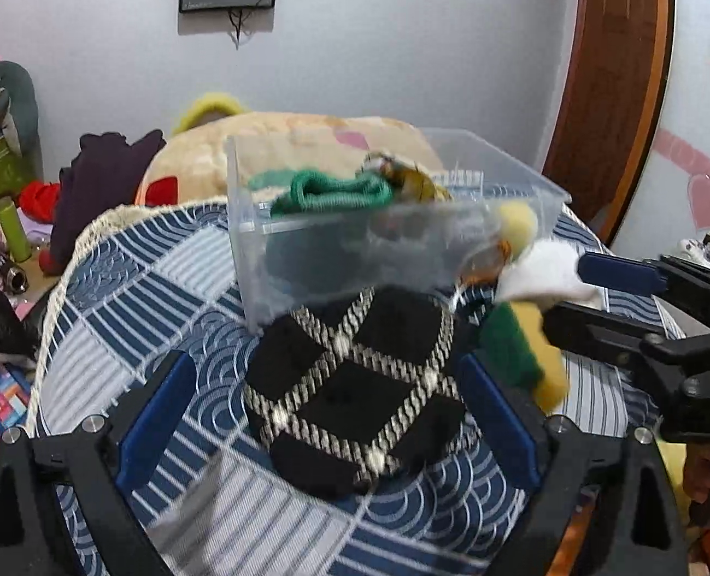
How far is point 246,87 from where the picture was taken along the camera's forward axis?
1236 mm

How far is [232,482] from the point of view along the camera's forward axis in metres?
0.134

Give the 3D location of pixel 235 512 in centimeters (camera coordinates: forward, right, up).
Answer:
(12.3, -5.2, -10.6)

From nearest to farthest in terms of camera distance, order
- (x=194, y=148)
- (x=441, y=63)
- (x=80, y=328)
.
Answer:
1. (x=80, y=328)
2. (x=194, y=148)
3. (x=441, y=63)

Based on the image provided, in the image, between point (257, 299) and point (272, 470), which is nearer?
point (272, 470)

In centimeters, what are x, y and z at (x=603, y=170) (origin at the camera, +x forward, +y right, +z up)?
(156.6, 156.0, 67.9)

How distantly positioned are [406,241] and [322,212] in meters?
0.059

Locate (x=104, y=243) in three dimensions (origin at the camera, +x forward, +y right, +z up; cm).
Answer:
(24.5, -23.0, 3.7)

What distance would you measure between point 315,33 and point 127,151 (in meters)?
1.057

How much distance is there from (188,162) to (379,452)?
638 mm

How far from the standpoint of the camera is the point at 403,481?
0.143 m

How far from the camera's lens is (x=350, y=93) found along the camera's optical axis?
1419mm

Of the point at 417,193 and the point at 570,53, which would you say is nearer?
the point at 417,193

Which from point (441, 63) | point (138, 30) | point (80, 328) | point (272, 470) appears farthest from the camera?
point (441, 63)

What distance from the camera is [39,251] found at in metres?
0.539

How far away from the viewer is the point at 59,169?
107.5 cm

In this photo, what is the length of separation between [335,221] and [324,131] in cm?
16.2

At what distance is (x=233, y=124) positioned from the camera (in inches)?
26.70

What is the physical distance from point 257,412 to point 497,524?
131 mm

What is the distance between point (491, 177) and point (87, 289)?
39.2 cm

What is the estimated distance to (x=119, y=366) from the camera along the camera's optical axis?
16.9 centimetres

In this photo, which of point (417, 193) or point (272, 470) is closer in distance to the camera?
point (272, 470)

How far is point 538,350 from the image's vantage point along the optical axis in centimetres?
15.0
